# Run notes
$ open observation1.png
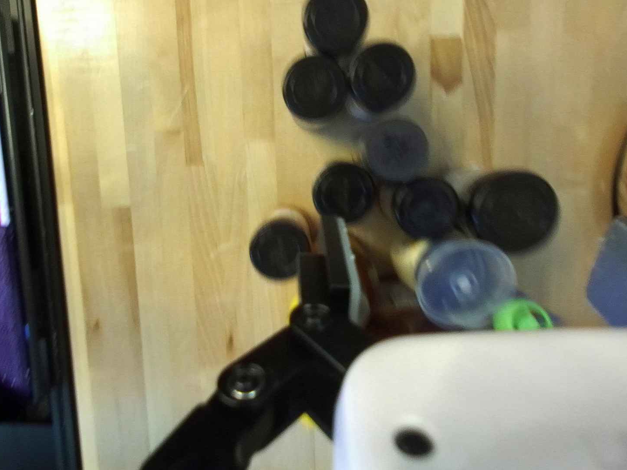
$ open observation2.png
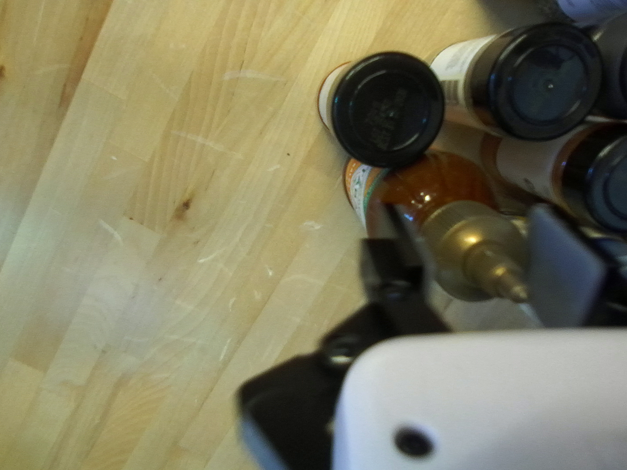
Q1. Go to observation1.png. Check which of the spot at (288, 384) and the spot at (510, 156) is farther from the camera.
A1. spot at (510, 156)

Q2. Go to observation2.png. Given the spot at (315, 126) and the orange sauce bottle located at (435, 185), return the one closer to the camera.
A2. orange sauce bottle located at (435, 185)

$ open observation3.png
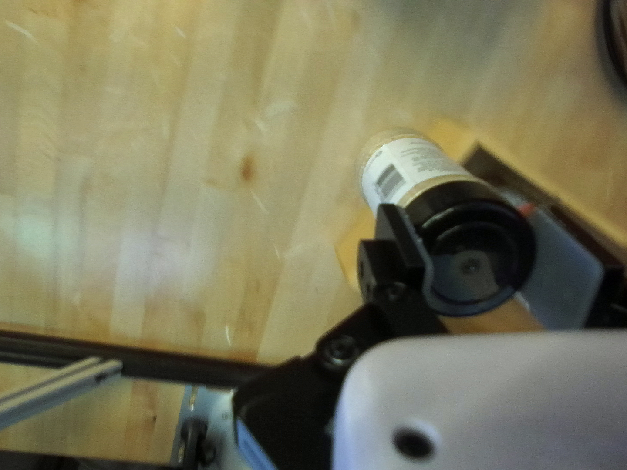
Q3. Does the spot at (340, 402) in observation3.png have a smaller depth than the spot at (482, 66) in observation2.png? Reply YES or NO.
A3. YES

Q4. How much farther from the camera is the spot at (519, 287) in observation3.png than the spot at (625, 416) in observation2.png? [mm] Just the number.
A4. 87

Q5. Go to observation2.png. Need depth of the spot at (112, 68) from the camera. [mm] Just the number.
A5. 265

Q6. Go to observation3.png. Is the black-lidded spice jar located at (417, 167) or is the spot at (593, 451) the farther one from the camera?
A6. black-lidded spice jar located at (417, 167)

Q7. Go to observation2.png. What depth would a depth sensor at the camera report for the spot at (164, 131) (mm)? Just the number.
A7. 279

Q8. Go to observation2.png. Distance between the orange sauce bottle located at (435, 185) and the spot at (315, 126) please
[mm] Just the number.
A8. 123

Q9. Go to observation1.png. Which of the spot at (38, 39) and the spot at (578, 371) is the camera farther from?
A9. spot at (38, 39)

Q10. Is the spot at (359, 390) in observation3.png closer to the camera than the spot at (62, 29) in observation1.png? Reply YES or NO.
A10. YES

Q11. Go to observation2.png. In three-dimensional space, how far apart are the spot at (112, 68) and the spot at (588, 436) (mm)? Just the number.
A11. 284

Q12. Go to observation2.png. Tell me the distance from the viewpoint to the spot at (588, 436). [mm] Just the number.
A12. 70

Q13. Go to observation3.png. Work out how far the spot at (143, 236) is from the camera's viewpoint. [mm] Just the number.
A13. 381

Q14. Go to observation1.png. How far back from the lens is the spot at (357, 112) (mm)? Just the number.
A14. 334

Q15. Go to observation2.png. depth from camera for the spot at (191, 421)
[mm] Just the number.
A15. 349

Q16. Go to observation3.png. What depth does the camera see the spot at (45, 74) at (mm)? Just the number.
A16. 318

